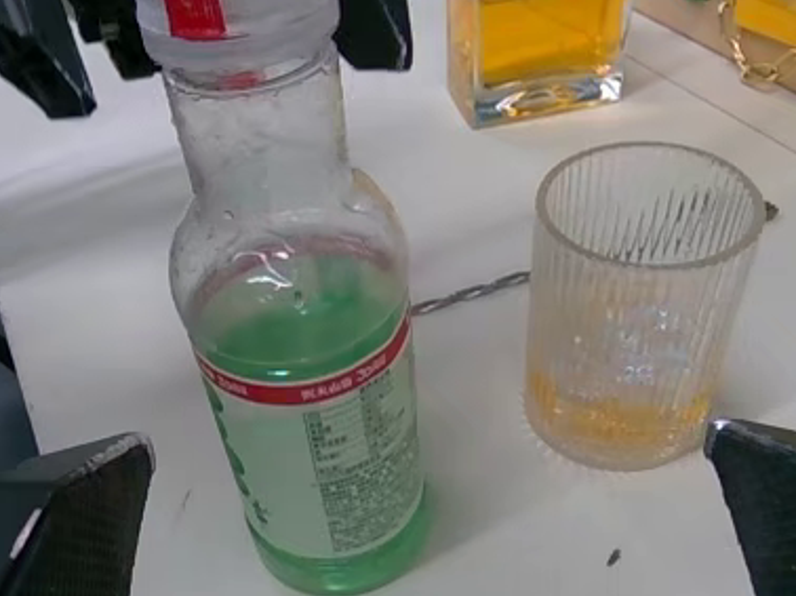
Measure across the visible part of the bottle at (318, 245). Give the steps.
Actual size ≈ 5.7 cm
Opposite edges: (169, 265), (403, 235)
Apparent size = √((403 - 169)² + (265 - 235)²) = 236 px
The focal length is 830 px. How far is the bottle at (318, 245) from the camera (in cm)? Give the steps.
Depth = focal length × actual size / apparent size = 830 × 5.7 / 236 = 20.0 cm
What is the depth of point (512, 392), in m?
0.325
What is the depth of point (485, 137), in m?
0.455
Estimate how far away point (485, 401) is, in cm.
32.4
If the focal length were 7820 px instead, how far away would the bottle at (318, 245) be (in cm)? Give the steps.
Depth = focal length × actual size / apparent size = 7820 × 5.7 / 236 = 188.9 cm
